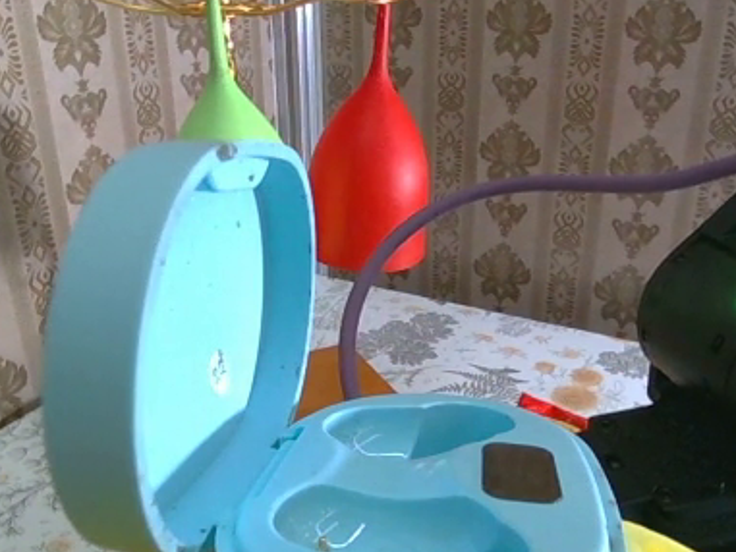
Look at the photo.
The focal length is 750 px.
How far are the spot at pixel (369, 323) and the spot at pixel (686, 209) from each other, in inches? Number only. 13.3
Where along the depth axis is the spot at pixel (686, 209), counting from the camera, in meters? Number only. 0.726
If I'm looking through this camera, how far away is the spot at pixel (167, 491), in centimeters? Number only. 7.4
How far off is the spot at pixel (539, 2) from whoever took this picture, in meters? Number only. 0.732
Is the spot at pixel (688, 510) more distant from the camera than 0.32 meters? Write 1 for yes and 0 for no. 0
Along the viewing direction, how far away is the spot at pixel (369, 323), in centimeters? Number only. 78.0
